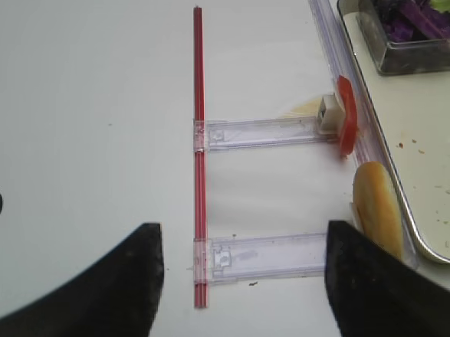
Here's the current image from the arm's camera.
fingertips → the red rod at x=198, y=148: 23.6 cm
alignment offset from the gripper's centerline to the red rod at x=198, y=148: left 3.9 cm and down 4.6 cm
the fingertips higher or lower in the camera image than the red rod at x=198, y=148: lower
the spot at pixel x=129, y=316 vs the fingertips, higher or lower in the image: lower
